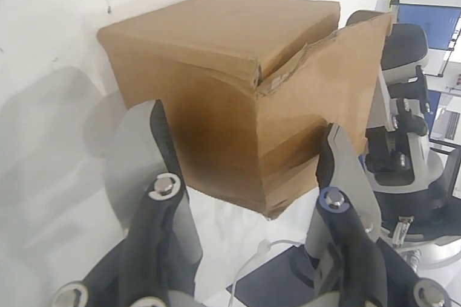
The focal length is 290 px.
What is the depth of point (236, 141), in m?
0.108
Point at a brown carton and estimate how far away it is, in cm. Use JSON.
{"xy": [251, 77], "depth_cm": 9.2}
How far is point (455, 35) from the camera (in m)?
4.852
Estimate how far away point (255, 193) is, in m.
0.121
